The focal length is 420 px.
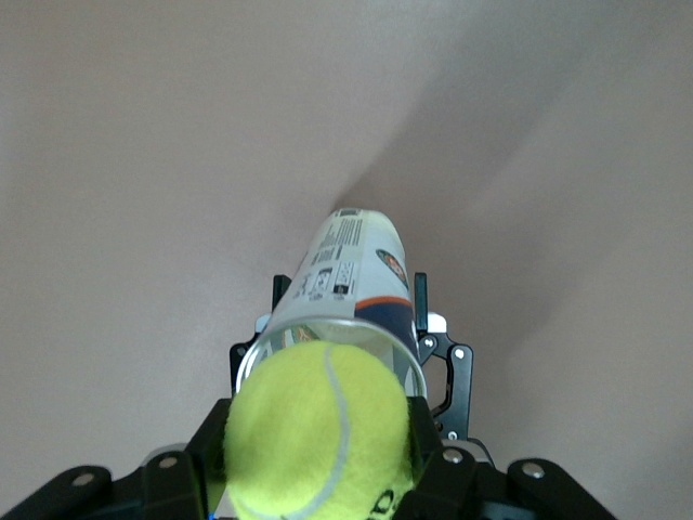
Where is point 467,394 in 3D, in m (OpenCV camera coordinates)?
(0.068, 0.076, 0.239)

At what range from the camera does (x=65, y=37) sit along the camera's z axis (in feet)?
1.047

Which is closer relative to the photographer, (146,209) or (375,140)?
(375,140)

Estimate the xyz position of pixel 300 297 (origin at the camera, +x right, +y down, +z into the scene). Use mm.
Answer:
(-21, 15, 183)

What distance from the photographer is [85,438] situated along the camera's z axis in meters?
0.457

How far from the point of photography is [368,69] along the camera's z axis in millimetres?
312

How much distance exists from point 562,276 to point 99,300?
1.386ft

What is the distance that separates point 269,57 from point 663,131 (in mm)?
301

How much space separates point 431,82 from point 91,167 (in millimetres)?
288

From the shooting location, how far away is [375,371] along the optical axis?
13.8cm

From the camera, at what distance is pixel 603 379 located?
1.260 feet

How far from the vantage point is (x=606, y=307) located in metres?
0.360

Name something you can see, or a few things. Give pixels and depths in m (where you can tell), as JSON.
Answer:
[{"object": "clear plastic can", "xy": [348, 298]}, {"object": "fuzzy yellow-green tennis ball", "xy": [322, 428], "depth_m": 0.121}]

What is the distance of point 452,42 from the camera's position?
0.990 feet

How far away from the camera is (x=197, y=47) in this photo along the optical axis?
12.40 inches

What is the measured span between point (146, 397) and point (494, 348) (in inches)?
13.82

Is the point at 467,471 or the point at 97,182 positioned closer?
the point at 467,471

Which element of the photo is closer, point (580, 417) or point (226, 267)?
point (226, 267)
